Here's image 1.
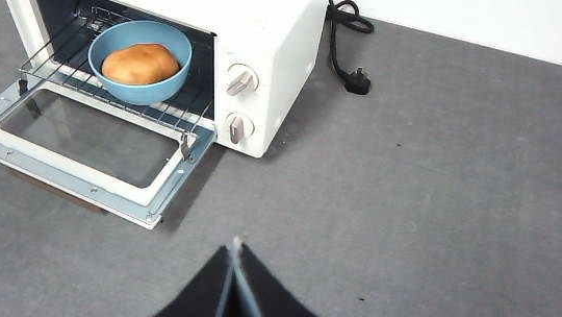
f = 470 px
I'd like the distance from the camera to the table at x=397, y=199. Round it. 0.60m.
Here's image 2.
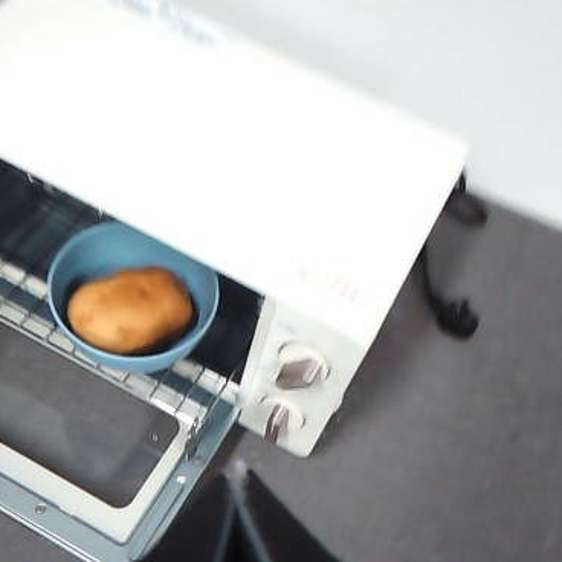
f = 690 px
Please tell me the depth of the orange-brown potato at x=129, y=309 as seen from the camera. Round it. 0.47m.
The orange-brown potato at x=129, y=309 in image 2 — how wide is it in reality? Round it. 0.06m.
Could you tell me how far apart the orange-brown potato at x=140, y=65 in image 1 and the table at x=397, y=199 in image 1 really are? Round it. 0.36m.
